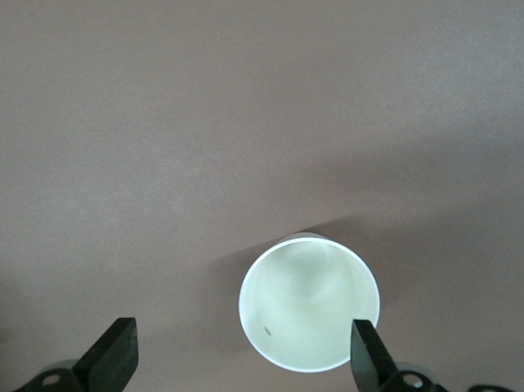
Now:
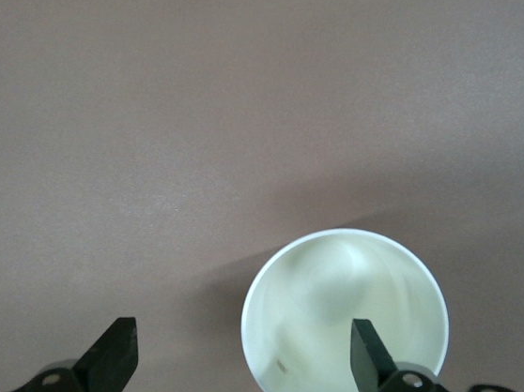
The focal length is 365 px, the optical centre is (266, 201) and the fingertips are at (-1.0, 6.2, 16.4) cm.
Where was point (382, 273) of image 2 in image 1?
[345, 264]
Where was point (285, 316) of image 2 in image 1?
[272, 295]
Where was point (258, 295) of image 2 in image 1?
[251, 281]
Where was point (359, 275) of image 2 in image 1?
[329, 264]
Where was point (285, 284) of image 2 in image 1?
[272, 272]
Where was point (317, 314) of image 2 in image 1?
[297, 294]
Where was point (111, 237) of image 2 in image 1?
[136, 233]
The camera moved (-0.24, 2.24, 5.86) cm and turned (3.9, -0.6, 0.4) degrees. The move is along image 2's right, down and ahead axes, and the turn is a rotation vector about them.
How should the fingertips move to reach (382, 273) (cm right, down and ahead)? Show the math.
In image 1: (345, 264)
Lens distortion: small
Without the rotation = (345, 264) rotated by (-3.9, 0.6, -0.4) degrees = (351, 290)
Shift in x = 351 - 382 = -31 px
Pixels from centre = 351 - 266 = 85 px
Depth = (focal length * move right - pixels from centre * move ahead) / shift = (365 * (-0.24) - 85 * 5.86) / (-31) = (-87.6 - 498.1) / (-31) = -585.7 / (-31) = 18.9 cm
Right of the camera = (x - centre x) * depth / focal length = (382 - 266) * 18.9 / 365 = 6.0 cm
Down from the camera = (y - centre y) * depth / focal length = (273 - 201) * 18.9 / 365 = 3.7 cm
From the fingertips = (right, down, depth) - fingertips = (6.0, 3.7, 18.9) - (-1.0, 6.2, 16.4) = (7.0, -2.5, 2.5) cm
Between the fingers? no
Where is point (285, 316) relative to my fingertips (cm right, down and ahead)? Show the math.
In image 1: (272, 295)
Lens distortion: small
Without the rotation = (272, 295) rotated by (-3.9, 0.6, -0.4) degrees = (277, 322)
Shift in x = 277 - 285 = -8 px, too small to triangulate
Estimated depth ≈ 20.2 cm
Right of the camera = (x - centre x) * depth / focal length = (285 - 266) * 20.2 / 365 = 1.1 cm
Down from the camera = (y - centre y) * depth / focal length = (316 - 201) * 20.2 / 365 = 6.4 cm
From the fingertips = (right, down, depth) - fingertips = (1.1, 6.4, 20.2) - (-1.0, 6.2, 16.4) = (2.1, 0.2, 3.8) cm
Between the fingers? no
